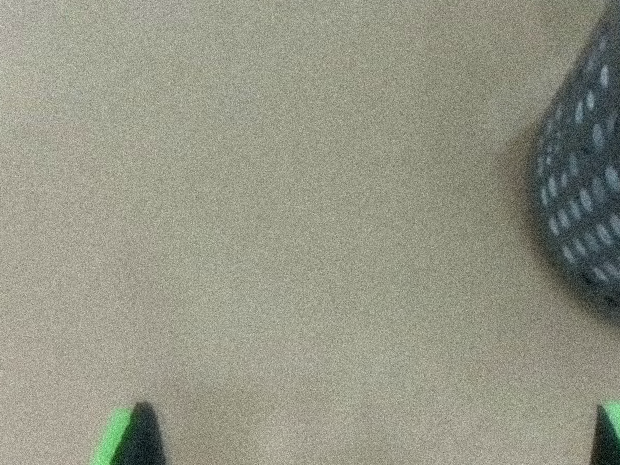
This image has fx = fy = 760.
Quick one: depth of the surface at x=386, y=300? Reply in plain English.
Somewhere near 48.6 cm.
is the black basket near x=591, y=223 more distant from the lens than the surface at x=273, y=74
no
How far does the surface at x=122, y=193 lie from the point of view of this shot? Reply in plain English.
I'd estimate 48.3 cm.
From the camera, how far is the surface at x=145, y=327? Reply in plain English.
Close to 46.5 cm.
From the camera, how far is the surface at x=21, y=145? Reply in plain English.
I'd say 48.2 cm.
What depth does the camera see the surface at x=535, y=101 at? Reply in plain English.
It's 53.4 cm away.
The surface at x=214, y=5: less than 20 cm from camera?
no
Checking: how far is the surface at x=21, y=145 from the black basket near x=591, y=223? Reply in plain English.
~36.2 cm
